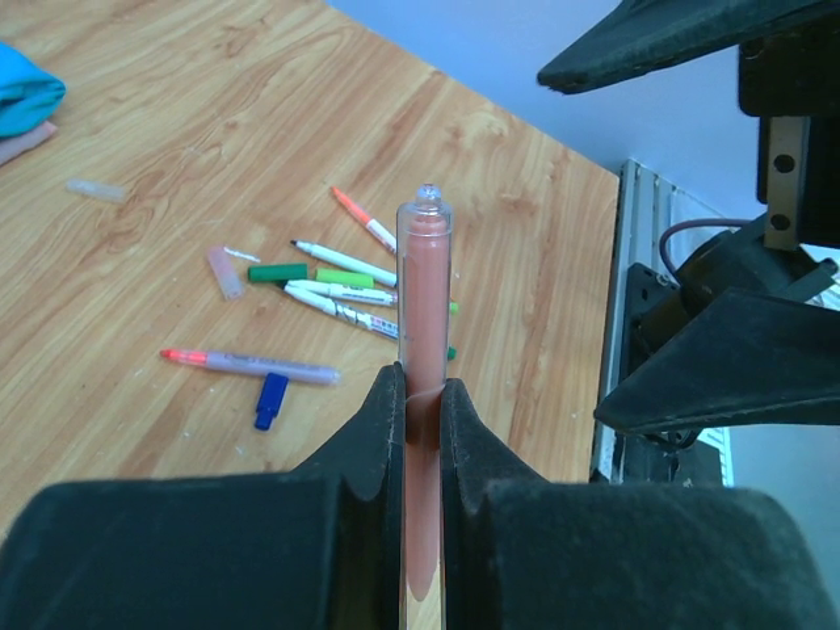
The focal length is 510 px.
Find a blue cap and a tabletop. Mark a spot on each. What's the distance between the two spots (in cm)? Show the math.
Blue cap: pixel (269, 400), depth ≈ 29.8 cm
Tabletop: pixel (172, 131), depth ≈ 39.3 cm
Gap in the image plane ≈ 22.0 cm
Depth gap = 39.3 - 29.8 = 9.5 cm
Straight-line distance = sqrt(gap in the image plane^2 + depth gap^2) = sqrt(22.0^2 + 9.5^2) = 24.0 cm
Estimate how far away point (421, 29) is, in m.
0.62
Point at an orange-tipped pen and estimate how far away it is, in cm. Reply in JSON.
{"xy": [251, 364], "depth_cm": 30.8}
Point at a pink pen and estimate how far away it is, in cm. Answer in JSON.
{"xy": [423, 302], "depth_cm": 12.0}
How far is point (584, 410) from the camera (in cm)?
40.6
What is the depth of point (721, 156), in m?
0.64
